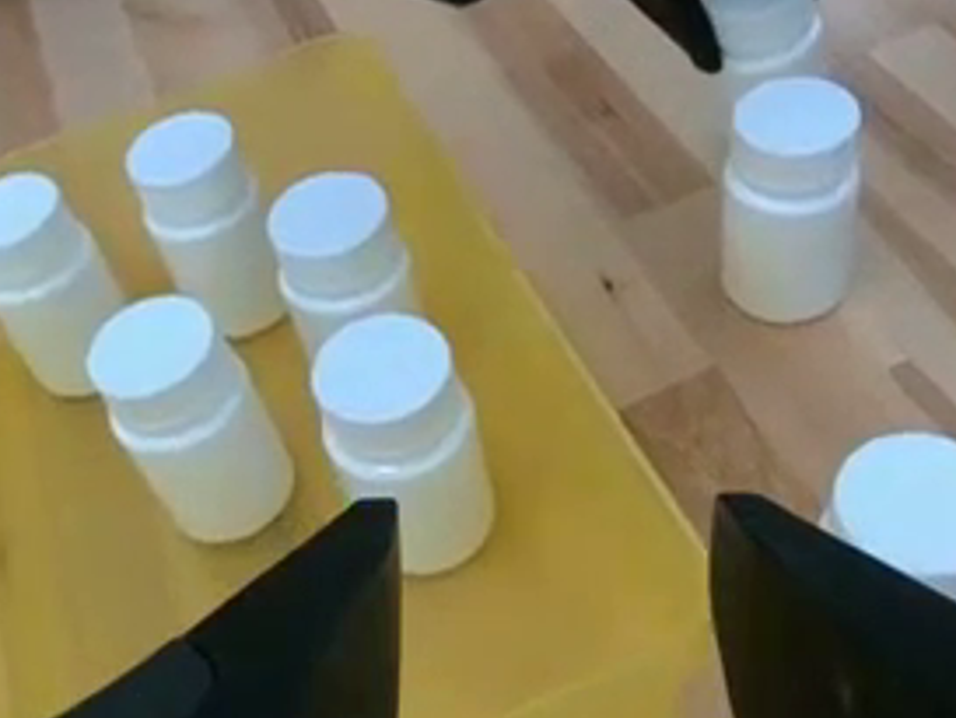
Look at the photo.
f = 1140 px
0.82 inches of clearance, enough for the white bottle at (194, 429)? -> No
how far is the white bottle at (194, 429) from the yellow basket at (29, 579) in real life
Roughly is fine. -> Approximately 4 inches
